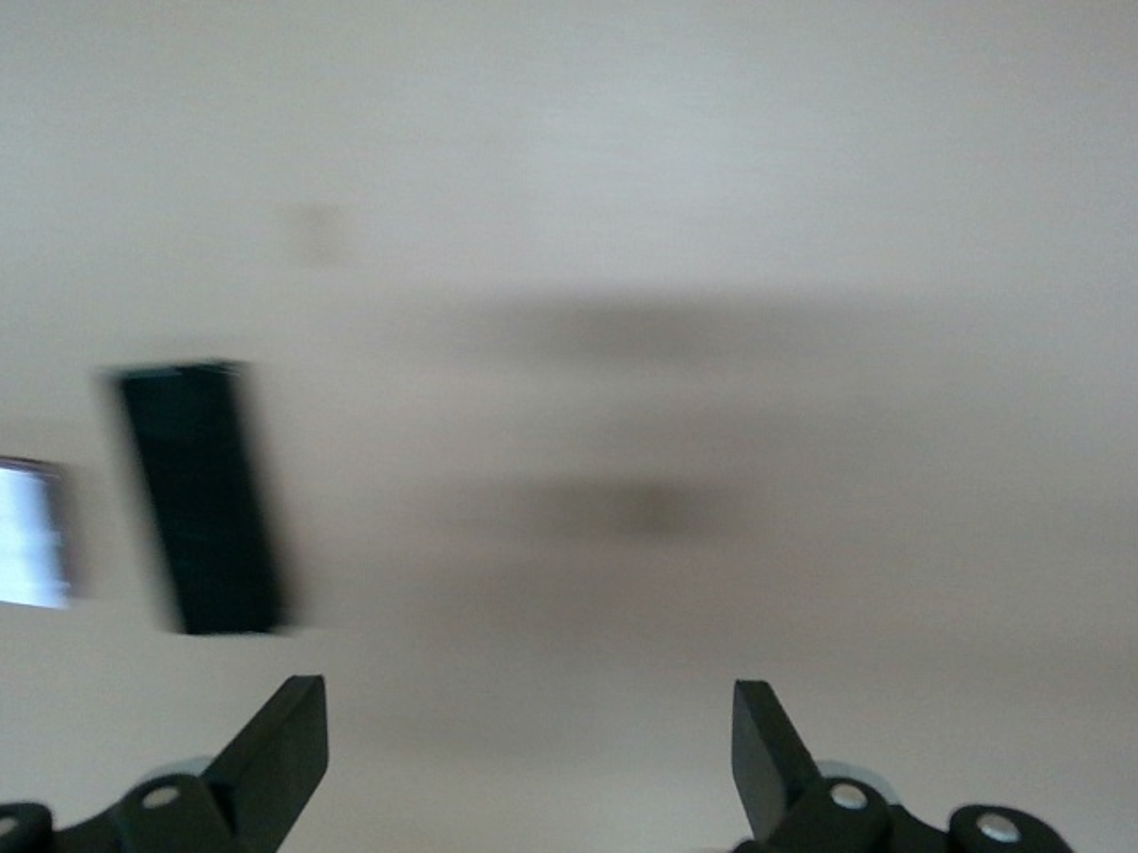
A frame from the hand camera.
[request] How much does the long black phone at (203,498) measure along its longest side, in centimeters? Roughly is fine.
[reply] approximately 16 cm
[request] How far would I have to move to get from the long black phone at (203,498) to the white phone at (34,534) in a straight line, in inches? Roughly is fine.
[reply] approximately 4 in
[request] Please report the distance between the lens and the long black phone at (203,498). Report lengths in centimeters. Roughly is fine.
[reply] approximately 38 cm
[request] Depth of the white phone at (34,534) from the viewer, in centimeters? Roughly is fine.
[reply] approximately 39 cm
